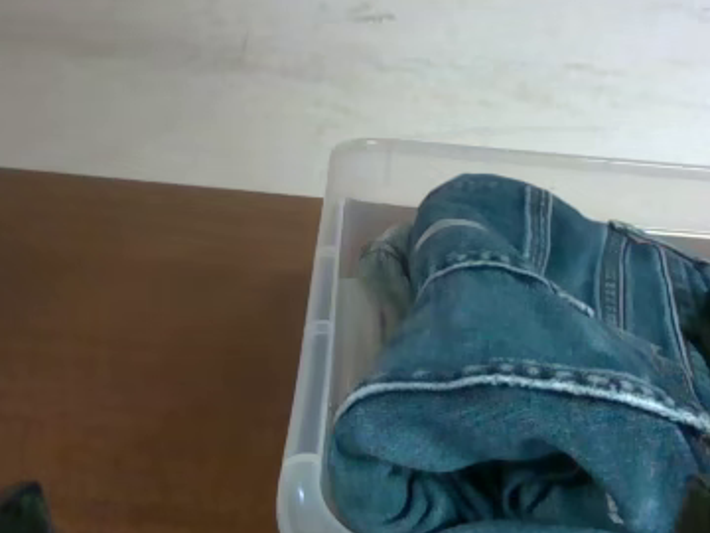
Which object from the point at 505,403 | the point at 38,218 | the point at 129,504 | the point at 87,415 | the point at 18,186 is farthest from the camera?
the point at 18,186

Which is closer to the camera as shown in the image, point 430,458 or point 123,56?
point 430,458

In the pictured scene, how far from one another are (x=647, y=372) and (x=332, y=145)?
1.533 feet

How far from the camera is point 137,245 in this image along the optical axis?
525 millimetres

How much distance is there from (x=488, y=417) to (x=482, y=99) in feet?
1.515

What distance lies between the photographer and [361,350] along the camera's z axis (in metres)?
0.261

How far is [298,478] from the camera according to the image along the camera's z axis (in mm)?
172

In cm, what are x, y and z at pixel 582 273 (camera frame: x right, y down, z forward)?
(10.7, 0.3, 29.7)

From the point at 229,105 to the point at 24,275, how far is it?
0.240 m

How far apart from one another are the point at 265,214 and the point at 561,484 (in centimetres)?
44.9

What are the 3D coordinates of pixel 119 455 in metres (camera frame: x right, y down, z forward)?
(-0.121, 0.097, 0.328)

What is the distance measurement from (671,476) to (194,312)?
342mm

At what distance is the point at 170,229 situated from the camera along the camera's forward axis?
0.554 metres

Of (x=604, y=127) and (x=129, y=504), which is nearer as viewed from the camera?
(x=129, y=504)

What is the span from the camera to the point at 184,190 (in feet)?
2.063

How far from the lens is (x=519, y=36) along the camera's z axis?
1.815 feet

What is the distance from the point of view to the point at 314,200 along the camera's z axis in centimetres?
63.0

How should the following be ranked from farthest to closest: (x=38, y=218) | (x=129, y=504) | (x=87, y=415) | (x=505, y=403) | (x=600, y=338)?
(x=38, y=218), (x=87, y=415), (x=129, y=504), (x=600, y=338), (x=505, y=403)

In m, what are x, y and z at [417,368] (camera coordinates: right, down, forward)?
(0.018, 0.029, 0.181)

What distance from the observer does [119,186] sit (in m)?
0.629

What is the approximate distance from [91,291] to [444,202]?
0.280m

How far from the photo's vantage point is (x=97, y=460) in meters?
0.324

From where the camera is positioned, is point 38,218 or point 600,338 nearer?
point 600,338
